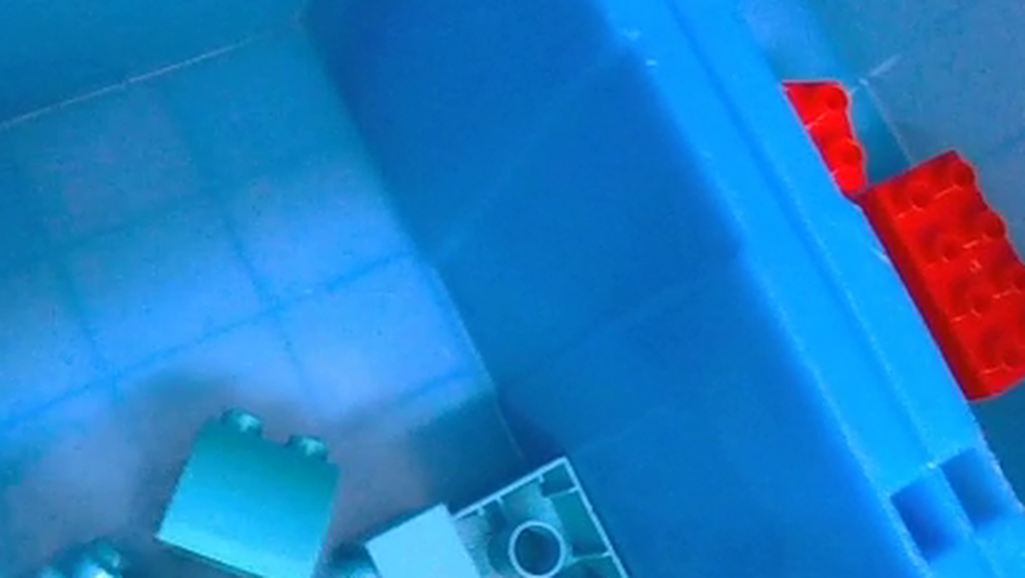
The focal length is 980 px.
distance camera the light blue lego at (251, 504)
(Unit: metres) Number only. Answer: 0.198
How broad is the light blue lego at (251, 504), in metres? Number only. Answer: 0.031
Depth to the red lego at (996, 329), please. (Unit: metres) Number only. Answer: 0.261
